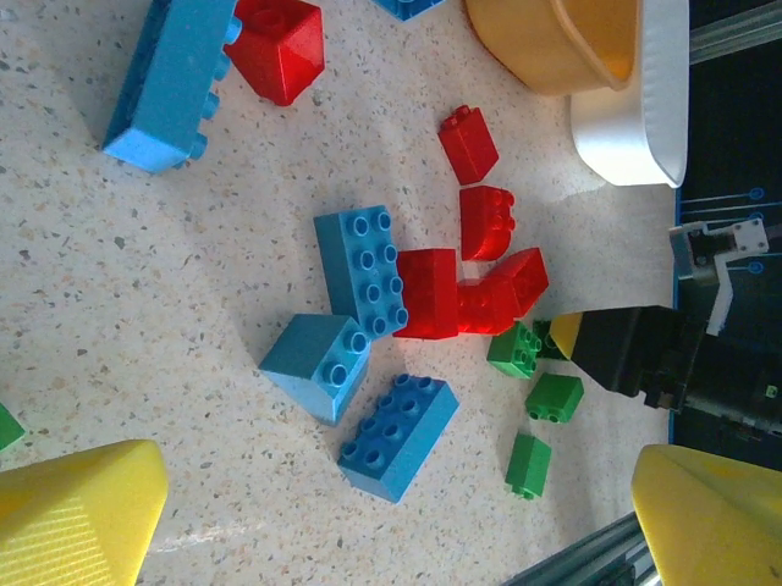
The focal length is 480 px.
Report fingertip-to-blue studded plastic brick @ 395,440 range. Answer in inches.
about 5.6 inches
